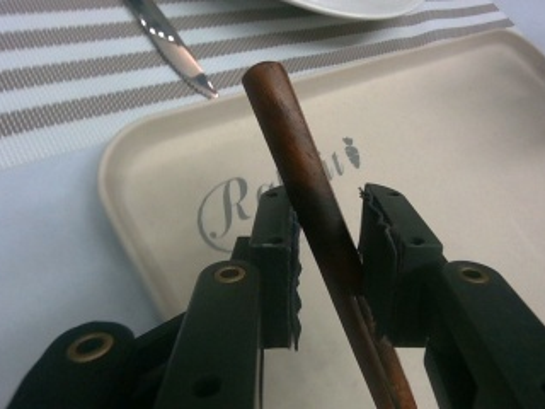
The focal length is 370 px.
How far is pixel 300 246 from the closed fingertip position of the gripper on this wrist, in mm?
54

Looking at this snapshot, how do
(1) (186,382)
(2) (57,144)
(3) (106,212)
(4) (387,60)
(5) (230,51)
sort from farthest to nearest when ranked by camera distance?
(4) (387,60)
(5) (230,51)
(2) (57,144)
(3) (106,212)
(1) (186,382)

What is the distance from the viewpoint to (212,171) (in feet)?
0.559

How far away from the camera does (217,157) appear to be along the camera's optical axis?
17.4 centimetres

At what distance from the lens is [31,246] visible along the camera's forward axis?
0.137 meters

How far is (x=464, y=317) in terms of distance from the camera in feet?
0.193

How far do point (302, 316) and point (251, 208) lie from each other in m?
0.052

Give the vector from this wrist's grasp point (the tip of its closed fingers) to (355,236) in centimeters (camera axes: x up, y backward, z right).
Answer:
(-0.8, -6.5, 2.4)

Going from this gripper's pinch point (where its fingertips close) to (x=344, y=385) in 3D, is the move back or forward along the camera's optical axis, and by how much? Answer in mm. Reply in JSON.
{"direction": "forward", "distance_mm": 29}

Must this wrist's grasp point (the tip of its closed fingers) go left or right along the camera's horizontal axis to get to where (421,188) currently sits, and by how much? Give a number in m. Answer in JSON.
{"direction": "right", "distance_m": 0.069}

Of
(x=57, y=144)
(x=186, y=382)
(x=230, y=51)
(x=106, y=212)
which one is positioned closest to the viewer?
(x=186, y=382)

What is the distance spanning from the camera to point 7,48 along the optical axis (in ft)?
0.565

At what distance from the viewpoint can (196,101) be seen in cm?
19.0

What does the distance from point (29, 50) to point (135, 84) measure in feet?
0.154

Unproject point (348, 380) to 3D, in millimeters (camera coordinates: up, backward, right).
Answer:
(-69, -143, 30)

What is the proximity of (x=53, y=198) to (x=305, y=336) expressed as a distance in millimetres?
112

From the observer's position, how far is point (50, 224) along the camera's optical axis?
0.143m

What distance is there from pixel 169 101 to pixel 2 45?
74 mm

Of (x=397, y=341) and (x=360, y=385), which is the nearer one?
(x=397, y=341)

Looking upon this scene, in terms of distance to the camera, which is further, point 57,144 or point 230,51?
point 230,51

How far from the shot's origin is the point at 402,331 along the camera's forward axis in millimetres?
78

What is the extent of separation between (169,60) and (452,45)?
0.719 ft

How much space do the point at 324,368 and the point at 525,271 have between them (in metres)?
0.140

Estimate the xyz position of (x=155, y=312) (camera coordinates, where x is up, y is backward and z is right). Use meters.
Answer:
(-0.040, -0.139, -0.043)

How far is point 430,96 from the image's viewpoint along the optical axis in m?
0.251

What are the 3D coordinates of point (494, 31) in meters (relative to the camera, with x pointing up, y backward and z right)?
(0.153, -0.313, 0.197)

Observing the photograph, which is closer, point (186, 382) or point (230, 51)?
point (186, 382)
